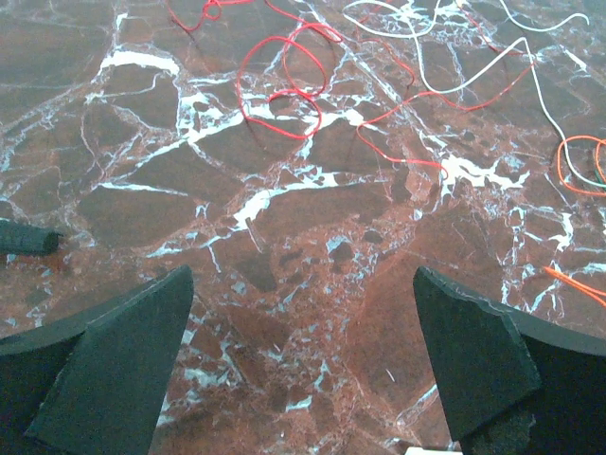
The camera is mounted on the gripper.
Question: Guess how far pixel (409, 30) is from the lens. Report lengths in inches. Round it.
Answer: about 17 inches

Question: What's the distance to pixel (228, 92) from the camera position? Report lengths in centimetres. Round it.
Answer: about 32 centimetres

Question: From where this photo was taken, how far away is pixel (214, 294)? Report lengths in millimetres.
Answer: about 219 millimetres

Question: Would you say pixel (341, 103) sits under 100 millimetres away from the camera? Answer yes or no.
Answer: no

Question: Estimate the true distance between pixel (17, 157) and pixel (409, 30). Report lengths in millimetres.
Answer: about 401 millimetres

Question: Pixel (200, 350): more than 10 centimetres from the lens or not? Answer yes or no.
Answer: yes

